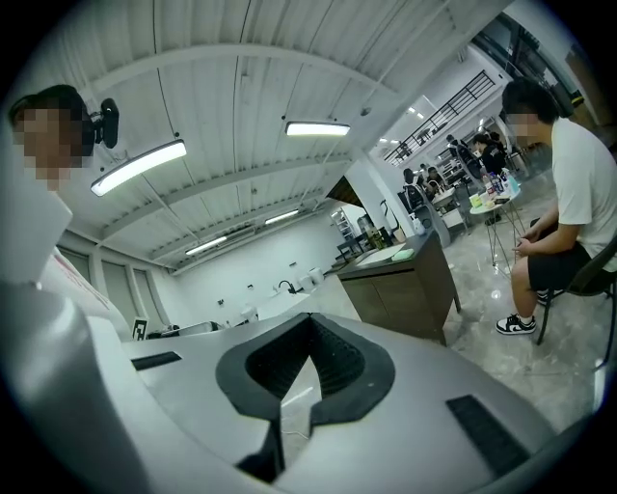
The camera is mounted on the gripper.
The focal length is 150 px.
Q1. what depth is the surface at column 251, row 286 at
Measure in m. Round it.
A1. 4.53 m

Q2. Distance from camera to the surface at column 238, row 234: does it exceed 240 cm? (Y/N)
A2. Y

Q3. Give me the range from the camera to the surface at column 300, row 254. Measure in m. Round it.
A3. 5.31 m

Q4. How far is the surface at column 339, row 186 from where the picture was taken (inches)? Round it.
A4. 196 in

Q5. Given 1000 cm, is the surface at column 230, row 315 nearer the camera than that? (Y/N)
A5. Y

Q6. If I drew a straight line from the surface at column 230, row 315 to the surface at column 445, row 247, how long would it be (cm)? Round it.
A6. 603 cm

